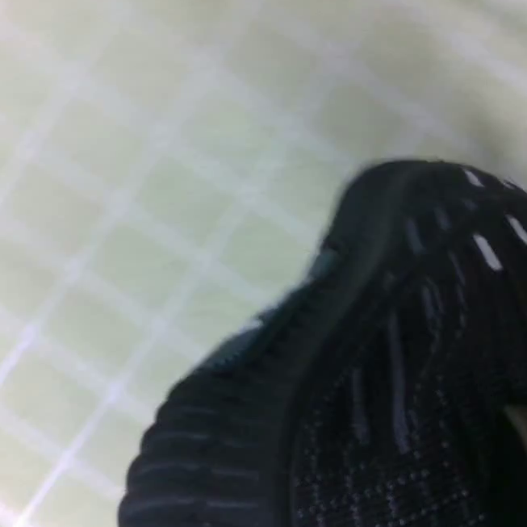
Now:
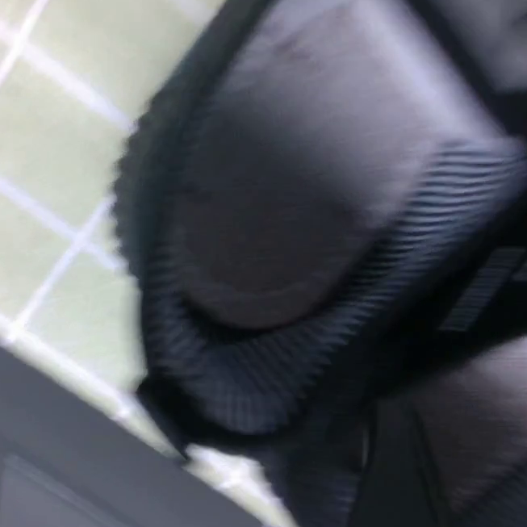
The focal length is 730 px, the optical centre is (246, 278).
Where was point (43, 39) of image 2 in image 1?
out of view
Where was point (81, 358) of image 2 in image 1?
out of view
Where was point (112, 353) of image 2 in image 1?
out of view
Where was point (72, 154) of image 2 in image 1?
out of view
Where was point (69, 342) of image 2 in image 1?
out of view
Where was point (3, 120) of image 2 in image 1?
out of view
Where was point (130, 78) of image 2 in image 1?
out of view
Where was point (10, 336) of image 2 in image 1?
out of view
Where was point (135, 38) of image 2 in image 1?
out of view
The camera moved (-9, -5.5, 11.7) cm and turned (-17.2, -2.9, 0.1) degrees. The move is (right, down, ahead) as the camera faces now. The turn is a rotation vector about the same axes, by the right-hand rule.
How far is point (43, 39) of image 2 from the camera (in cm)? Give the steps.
In image 1: out of view, so can't triangulate
Estimated depth ≈ 19.4 cm
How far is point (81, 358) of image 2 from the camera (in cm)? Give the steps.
In image 1: out of view, so can't triangulate
Estimated depth ≈ 22.6 cm
